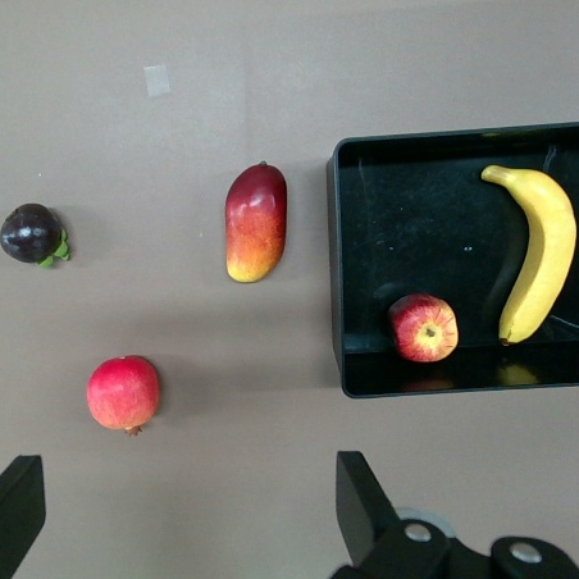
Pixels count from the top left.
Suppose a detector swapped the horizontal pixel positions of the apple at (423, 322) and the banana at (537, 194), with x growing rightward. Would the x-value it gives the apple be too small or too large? too large
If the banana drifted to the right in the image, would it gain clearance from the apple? yes
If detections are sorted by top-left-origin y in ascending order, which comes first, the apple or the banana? the banana
